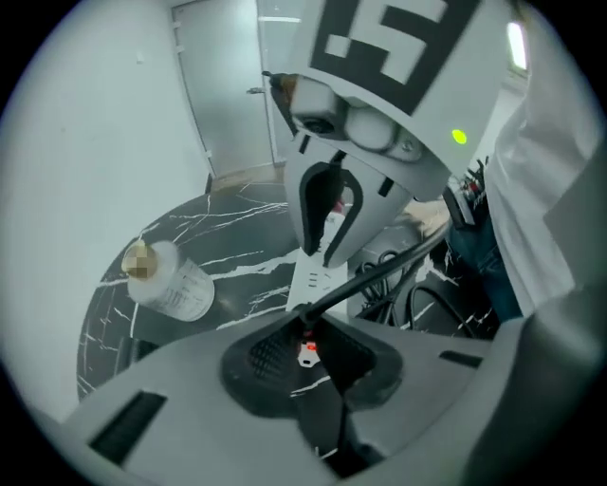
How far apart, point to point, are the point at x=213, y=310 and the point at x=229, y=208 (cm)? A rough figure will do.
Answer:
The distance separating the point at x=213, y=310 and the point at x=229, y=208 is roughly 18 cm.
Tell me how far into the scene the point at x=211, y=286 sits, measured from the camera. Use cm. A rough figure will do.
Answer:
The estimated depth of the point at x=211, y=286 from the camera is 15 cm.
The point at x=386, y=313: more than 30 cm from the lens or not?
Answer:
no
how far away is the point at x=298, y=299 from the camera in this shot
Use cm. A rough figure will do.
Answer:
The distance between the camera and the point at x=298, y=299 comes out to 15 cm.
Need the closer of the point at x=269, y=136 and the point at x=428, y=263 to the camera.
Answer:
From the camera's viewpoint, the closer of the point at x=269, y=136 and the point at x=428, y=263 is the point at x=428, y=263.
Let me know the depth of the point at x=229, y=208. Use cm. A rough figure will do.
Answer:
Along the camera's viewing axis, the point at x=229, y=208 is 25 cm out.
